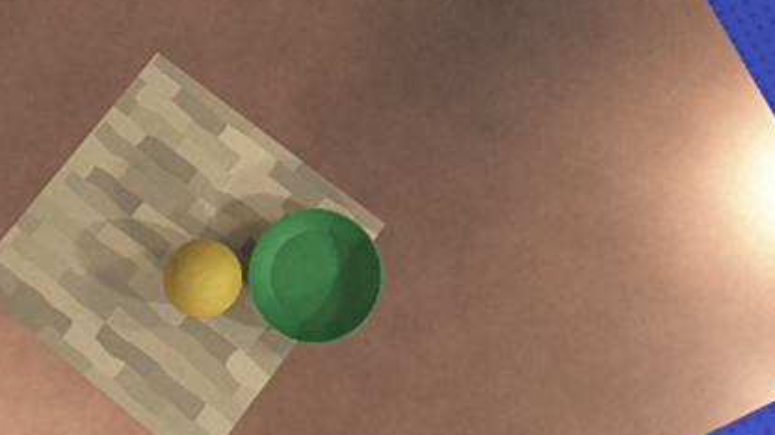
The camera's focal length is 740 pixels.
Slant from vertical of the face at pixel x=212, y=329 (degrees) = 90
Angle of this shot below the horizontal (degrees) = 83
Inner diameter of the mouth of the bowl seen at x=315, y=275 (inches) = 4
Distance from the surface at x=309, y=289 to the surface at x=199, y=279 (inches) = 4
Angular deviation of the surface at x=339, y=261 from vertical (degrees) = 90
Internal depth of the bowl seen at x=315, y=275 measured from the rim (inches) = 1
